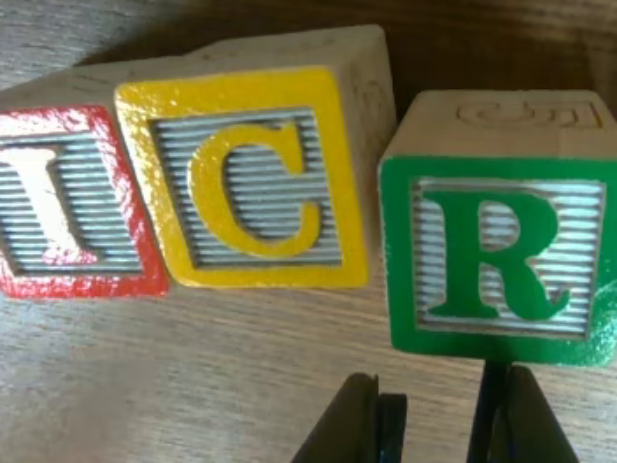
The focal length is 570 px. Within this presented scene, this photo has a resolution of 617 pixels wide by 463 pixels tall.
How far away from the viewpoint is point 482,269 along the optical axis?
2.69 inches

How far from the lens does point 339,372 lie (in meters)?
0.129

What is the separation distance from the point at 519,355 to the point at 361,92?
4.0cm

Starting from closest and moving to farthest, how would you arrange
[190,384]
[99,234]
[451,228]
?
[451,228], [99,234], [190,384]

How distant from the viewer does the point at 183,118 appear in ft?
0.239

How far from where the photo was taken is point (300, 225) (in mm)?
75

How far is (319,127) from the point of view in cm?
6.7

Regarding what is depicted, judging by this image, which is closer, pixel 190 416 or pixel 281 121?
pixel 281 121

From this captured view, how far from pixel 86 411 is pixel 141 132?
0.360 ft

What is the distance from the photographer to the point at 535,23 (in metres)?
0.081

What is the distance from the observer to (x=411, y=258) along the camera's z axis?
0.071 metres

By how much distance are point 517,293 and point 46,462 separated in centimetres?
15.8

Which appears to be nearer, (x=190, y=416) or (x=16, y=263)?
(x=16, y=263)

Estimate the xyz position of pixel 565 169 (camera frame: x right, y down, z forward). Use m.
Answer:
(0.029, -0.007, 0.060)

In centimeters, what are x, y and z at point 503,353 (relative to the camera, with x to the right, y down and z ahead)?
(2.6, 1.6, 7.3)

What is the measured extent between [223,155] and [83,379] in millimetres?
104

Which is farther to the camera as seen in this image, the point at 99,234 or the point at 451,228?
the point at 99,234

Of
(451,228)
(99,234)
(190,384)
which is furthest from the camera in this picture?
(190,384)

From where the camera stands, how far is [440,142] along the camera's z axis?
68mm

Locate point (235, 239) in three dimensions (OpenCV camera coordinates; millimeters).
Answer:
(-9, 1, 79)

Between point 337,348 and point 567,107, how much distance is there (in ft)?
0.235

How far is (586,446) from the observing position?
0.118 meters

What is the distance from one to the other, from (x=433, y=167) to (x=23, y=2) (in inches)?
3.34
